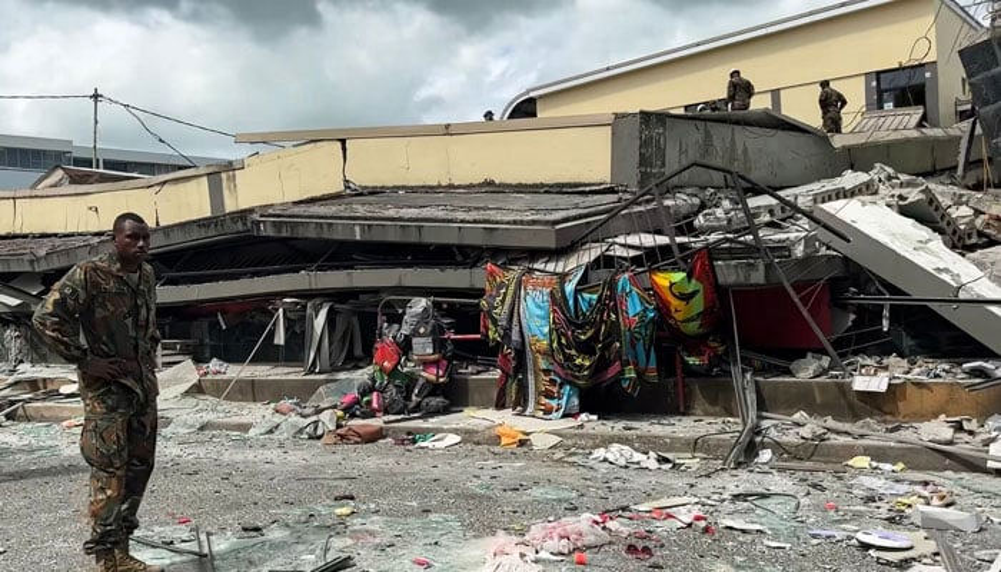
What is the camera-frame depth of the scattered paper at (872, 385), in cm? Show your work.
Edges: (851, 383), (889, 384)
Real size across the line of sight ≈ 34.5 cm
Size in the image = √((889 - 851)² + (384 - 383)²) = 38 px
Focal length ≈ 840 px
Depth = focal length × real size / size in the image = 840 × 34.5 / 38 = 762.6 cm
